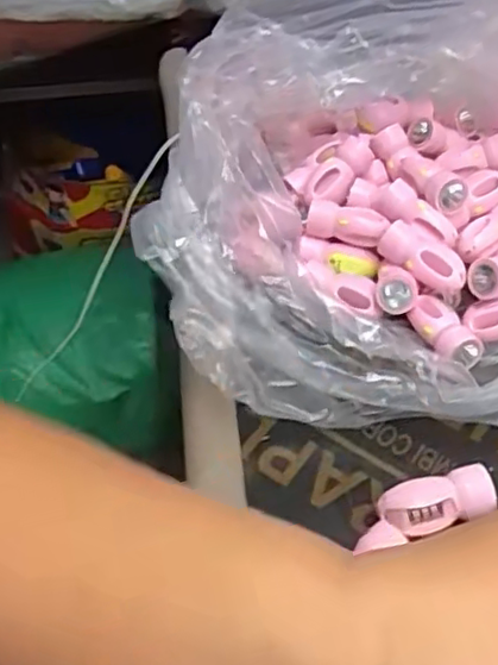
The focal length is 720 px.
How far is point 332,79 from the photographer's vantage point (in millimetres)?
563

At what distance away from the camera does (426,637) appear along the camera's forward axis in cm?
20.2

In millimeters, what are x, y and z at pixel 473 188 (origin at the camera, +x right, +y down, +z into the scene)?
(179, -114, 548)

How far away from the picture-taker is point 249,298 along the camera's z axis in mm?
439

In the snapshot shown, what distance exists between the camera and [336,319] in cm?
45.7

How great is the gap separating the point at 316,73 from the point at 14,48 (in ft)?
1.54

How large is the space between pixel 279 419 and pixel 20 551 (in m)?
0.23

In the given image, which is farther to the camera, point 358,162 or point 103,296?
point 103,296

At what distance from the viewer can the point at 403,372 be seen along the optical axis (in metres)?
0.45

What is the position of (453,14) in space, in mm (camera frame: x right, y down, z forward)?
(161, -250, 531)

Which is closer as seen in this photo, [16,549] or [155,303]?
[16,549]

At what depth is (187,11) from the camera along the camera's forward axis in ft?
2.74

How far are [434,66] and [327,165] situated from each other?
121 millimetres

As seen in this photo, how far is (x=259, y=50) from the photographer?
1.804ft

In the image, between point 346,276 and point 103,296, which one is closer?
point 346,276

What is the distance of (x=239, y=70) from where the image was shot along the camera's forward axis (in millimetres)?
543

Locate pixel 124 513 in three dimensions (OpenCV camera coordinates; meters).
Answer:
(-0.043, 0.064, 0.275)

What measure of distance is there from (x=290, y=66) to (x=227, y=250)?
18.8 cm

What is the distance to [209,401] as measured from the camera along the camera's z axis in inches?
19.02

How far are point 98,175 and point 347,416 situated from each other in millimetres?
926

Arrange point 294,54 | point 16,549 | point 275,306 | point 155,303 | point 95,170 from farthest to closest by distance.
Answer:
point 95,170, point 155,303, point 294,54, point 275,306, point 16,549

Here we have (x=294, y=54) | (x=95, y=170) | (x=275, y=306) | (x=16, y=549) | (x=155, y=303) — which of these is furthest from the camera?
(x=95, y=170)

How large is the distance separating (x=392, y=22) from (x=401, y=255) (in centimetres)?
19.1
